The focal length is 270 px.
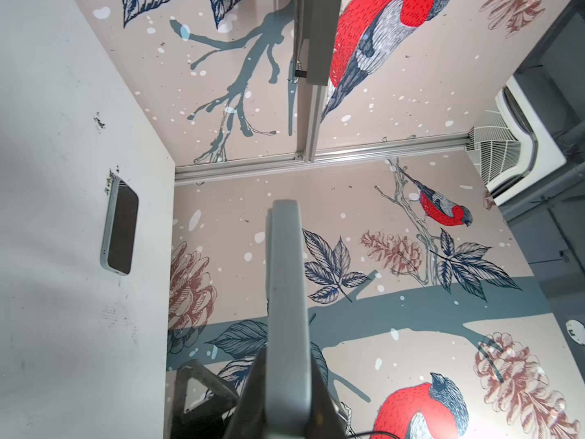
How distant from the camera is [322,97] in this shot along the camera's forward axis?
633 millimetres

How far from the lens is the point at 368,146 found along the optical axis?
0.89 m

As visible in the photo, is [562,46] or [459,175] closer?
[459,175]

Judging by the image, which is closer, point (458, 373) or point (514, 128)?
point (458, 373)

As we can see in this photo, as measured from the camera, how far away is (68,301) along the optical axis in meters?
0.34

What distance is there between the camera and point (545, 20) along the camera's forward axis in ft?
2.01

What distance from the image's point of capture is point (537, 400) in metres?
0.65

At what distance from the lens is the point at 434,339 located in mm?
695

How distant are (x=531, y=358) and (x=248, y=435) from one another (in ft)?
2.88

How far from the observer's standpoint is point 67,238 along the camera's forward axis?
13.81 inches

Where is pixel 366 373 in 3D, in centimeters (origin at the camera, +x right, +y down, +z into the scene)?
(17.1, 33.7, 66.9)

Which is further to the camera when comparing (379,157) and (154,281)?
(379,157)

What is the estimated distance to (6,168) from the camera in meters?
0.27

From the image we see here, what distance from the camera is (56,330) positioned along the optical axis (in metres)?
0.32

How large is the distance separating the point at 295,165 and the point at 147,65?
0.47m

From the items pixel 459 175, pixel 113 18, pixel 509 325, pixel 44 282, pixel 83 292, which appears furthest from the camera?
pixel 459 175

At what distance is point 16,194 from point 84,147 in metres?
0.14

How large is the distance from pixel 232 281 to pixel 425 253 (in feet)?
1.75

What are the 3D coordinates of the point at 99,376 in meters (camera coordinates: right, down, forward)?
(-0.277, 0.209, 0.392)

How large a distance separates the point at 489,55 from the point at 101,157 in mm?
872

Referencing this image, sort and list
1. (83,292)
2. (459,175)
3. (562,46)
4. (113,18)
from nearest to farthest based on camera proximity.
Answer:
(83,292), (113,18), (459,175), (562,46)

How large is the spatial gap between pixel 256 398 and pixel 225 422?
0.768 ft

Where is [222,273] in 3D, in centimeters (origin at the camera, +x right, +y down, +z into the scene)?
(-19.3, 13.6, 75.4)
